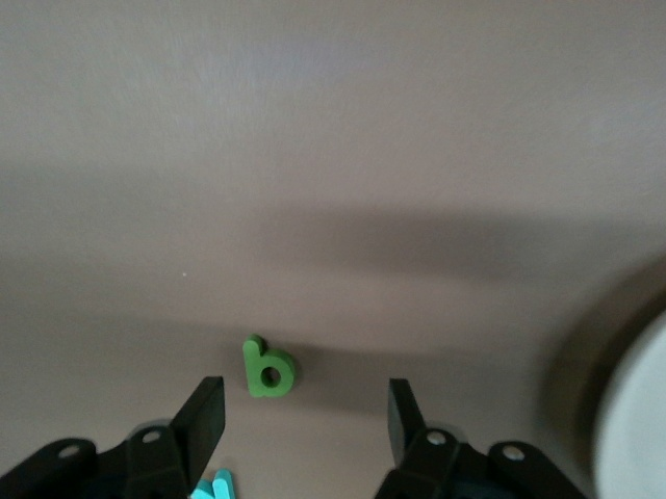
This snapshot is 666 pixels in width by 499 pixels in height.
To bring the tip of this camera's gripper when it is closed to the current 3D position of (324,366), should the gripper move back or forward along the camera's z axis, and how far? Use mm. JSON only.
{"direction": "forward", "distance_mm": 48}

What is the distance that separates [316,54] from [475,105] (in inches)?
2.95

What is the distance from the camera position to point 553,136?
0.18 meters

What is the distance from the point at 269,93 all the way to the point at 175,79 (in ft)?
0.14

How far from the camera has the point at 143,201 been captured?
0.20 meters

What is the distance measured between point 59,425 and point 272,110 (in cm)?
21.3

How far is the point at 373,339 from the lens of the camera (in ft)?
0.68

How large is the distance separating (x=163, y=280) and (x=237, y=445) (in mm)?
102

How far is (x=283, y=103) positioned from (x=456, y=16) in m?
0.09

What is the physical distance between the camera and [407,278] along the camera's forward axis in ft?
0.65

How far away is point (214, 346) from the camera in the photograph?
0.697 feet

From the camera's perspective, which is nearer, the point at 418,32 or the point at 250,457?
the point at 418,32

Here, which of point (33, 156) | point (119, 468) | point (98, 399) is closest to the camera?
point (119, 468)

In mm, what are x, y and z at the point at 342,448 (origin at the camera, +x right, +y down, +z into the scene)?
(4, 109, 222)

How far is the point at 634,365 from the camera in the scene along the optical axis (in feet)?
0.59

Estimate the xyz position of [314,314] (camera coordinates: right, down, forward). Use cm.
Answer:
(-1.1, 3.2, 20.6)

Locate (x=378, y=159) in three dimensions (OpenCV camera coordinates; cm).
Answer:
(2.0, -4.3, 18.8)

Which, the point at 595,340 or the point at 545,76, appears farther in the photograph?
the point at 595,340

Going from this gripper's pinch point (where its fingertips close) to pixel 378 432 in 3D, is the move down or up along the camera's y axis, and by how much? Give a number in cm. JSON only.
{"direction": "down", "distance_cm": 3.9}

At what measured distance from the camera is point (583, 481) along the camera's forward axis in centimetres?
21.7

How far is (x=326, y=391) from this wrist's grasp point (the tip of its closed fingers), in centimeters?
5.3

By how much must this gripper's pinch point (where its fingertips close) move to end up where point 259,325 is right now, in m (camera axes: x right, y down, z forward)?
(-0.028, -0.021, 0.045)

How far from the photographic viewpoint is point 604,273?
19.3 centimetres

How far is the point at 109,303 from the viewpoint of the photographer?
21.0 centimetres

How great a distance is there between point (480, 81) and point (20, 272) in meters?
0.25

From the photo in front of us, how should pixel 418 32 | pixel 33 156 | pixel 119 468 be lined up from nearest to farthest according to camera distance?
pixel 119 468
pixel 418 32
pixel 33 156

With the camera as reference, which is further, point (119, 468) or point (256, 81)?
point (256, 81)
